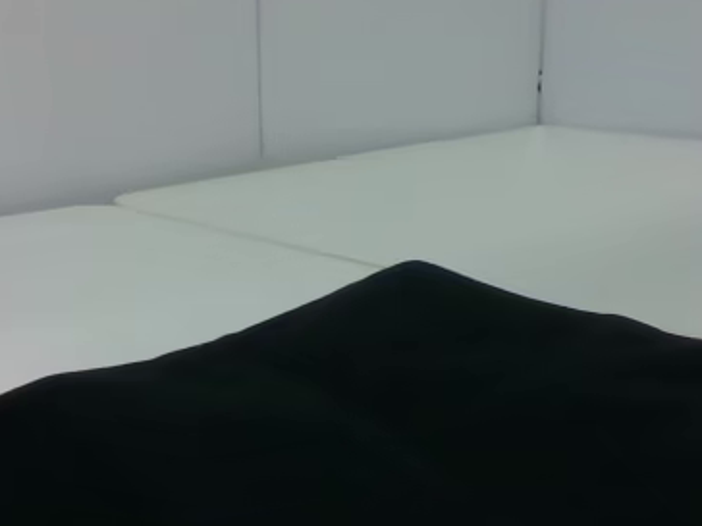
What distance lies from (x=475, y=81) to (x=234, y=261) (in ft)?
1.959

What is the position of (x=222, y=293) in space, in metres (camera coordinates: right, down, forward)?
(-0.074, 0.018, 0.668)

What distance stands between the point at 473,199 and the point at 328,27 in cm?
26.8

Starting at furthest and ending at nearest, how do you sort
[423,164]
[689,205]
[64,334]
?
[423,164], [689,205], [64,334]

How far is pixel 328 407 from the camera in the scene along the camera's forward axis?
1.537ft

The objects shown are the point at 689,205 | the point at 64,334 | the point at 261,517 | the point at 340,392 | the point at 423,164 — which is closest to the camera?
the point at 261,517

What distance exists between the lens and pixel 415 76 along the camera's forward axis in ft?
3.949

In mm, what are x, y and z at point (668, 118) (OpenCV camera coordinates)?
(335, -153, 1245)

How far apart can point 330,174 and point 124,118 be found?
0.195 m

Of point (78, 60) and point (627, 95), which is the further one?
point (627, 95)

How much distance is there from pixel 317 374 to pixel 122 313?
16.5cm

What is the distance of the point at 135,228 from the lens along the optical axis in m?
0.846

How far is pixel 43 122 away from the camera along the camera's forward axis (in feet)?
3.002

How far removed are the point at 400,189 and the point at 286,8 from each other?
0.706ft

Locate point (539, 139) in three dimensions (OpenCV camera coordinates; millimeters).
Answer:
(202, -133, 1262)

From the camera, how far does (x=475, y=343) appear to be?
546 mm

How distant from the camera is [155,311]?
2.096 ft

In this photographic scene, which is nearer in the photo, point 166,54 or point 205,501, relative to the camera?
point 205,501

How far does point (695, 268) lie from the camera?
2.339 ft

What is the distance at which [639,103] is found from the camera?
1.264 metres

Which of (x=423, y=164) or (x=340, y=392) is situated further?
(x=423, y=164)

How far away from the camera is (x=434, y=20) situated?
1.202 m

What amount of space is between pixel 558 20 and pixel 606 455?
956 mm
